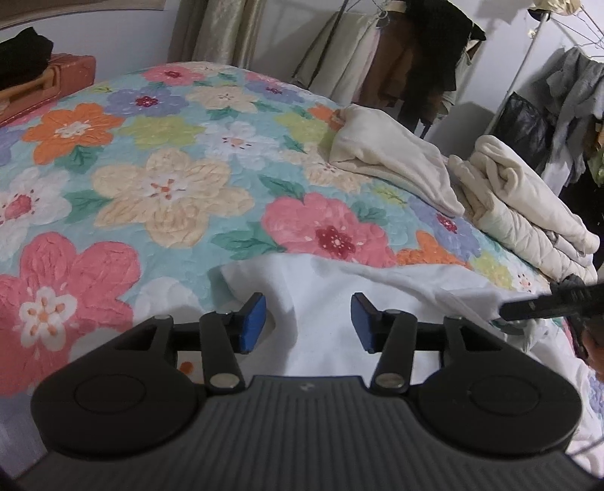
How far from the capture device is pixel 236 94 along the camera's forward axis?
559mm

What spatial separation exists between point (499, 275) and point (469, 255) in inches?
3.03

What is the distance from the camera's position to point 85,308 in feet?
0.515

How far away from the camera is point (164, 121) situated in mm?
383

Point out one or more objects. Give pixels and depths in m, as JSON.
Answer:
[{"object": "bed", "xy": [170, 196], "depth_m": 0.272}, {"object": "white garment", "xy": [324, 302], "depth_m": 0.226}]

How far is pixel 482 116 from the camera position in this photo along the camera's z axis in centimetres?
118.5

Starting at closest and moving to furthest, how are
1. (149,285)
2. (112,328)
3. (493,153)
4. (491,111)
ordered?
(112,328), (149,285), (493,153), (491,111)

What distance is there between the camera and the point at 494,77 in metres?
1.042

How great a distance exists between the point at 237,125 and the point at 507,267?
556 mm

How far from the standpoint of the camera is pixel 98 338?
5.83 inches

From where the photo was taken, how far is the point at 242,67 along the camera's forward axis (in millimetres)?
1105

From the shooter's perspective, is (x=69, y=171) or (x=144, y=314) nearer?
(x=144, y=314)

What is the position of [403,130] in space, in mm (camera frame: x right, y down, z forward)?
(240, -261, 636)

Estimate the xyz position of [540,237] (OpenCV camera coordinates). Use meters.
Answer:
(0.516, 0.004, 0.462)

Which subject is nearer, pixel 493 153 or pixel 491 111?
pixel 493 153

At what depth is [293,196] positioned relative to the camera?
1.149 feet

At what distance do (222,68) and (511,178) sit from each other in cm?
78.6

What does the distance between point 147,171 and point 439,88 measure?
3.430 feet
